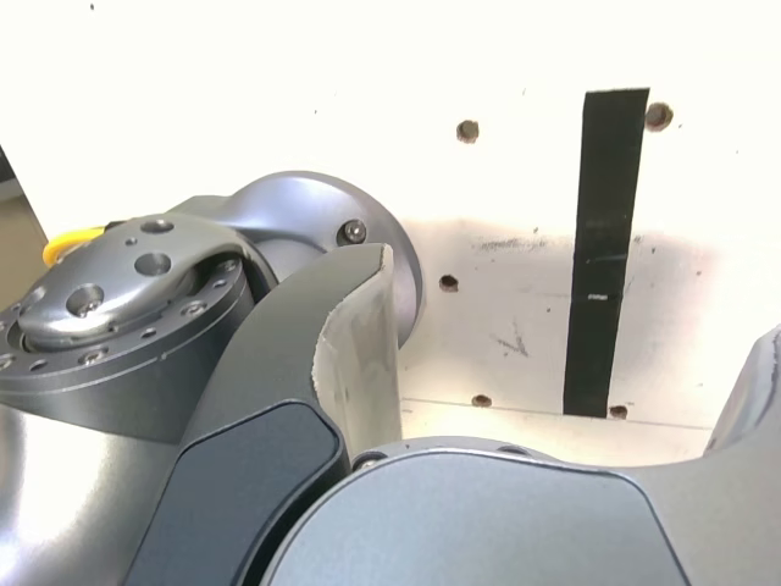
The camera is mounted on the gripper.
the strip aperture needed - 2.0 centimetres
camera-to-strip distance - 19.0 centimetres
